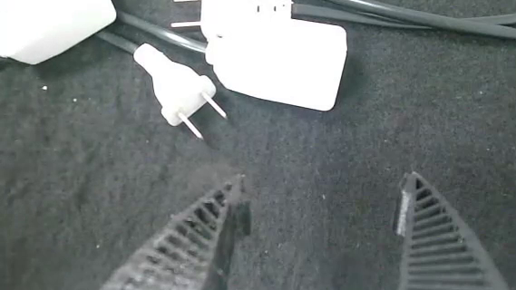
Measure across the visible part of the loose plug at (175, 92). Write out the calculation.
True span ≈ 2.3 cm
Opposite edges: (162, 115), (189, 68)
Span in the image = √((189 - 162)² + (115 - 68)²) = 54 px
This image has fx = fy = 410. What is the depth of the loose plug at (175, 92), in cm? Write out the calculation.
Distance = focal length · true span / span in the image = 410 · 2.3 / 54 = 17.5 cm
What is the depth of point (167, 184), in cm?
17.2
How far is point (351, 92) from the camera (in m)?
0.174
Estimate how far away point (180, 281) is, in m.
0.089
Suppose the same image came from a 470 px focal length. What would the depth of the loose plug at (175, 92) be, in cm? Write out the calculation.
Distance = focal length · true span / span in the image = 470 · 2.3 / 54 = 20.0 cm
